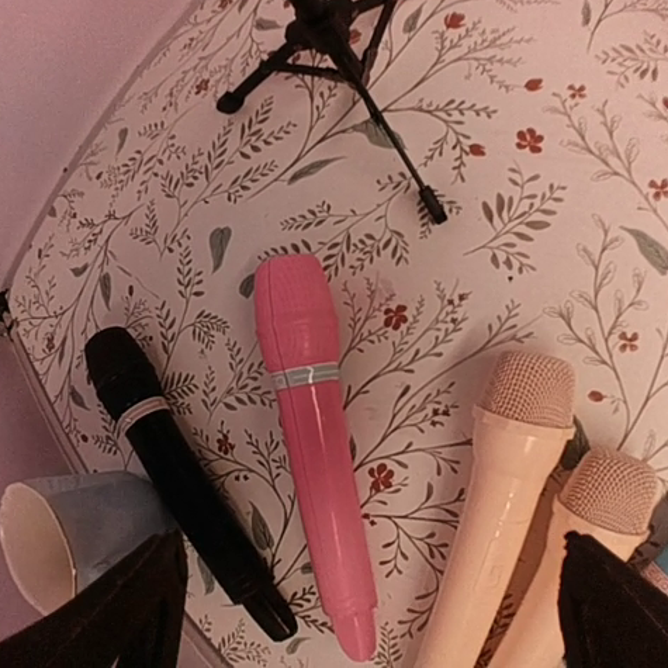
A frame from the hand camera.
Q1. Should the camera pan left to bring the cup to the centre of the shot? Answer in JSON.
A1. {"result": "yes"}

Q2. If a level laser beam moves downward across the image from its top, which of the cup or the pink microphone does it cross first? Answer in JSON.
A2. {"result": "the pink microphone"}

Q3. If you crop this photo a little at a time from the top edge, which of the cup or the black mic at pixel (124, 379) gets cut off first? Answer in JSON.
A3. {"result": "the black mic"}

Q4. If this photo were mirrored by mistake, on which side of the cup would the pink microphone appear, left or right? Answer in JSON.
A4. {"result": "left"}

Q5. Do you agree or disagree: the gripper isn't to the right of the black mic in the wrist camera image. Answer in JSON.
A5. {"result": "disagree"}

